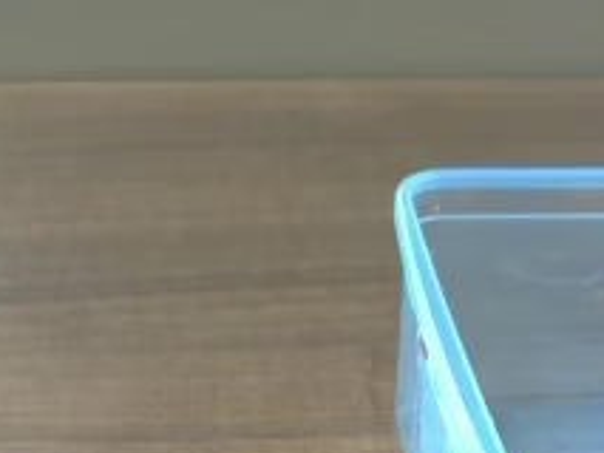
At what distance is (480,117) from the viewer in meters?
0.591

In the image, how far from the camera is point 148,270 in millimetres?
429

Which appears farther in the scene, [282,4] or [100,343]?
[282,4]

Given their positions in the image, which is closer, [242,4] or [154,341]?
[154,341]

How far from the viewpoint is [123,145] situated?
535 millimetres

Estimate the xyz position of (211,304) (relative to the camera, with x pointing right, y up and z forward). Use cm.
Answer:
(-4.2, -3.5, 41.0)

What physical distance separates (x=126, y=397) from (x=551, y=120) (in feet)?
1.151

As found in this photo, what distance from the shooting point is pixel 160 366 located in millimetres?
372

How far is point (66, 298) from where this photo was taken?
0.408 meters

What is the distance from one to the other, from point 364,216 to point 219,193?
7.8cm

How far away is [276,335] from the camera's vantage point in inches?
15.55

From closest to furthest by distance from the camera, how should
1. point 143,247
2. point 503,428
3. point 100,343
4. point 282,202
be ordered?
point 503,428
point 100,343
point 143,247
point 282,202

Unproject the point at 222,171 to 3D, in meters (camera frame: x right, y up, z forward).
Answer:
(-0.046, 0.031, 0.517)

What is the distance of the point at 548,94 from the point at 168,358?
1.176ft

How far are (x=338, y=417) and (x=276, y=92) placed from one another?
305 mm

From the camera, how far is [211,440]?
339 millimetres

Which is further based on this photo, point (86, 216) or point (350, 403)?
point (86, 216)

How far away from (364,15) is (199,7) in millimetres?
109

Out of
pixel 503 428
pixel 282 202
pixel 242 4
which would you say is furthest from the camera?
pixel 242 4

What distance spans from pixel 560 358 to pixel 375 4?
33.1 cm

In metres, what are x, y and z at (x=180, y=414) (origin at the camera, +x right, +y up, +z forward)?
(-0.048, -0.072, 0.350)

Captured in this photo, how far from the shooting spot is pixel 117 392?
0.357 meters

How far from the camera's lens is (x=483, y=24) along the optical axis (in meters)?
0.632
